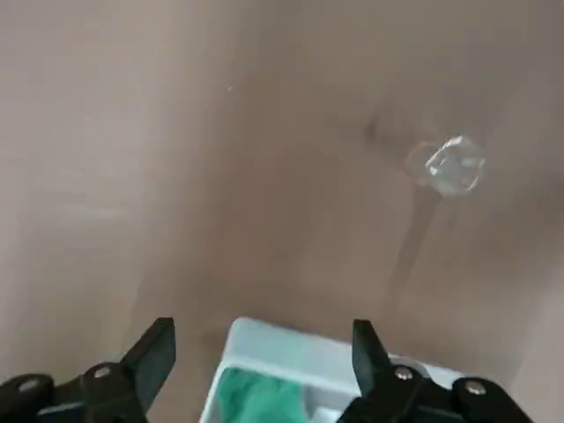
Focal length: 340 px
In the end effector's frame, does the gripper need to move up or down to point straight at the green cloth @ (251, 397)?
down
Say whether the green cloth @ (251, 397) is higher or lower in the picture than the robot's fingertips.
lower
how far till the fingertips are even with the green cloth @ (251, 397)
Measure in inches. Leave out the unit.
8.3
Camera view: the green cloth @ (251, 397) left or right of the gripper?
left
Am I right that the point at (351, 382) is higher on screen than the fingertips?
no
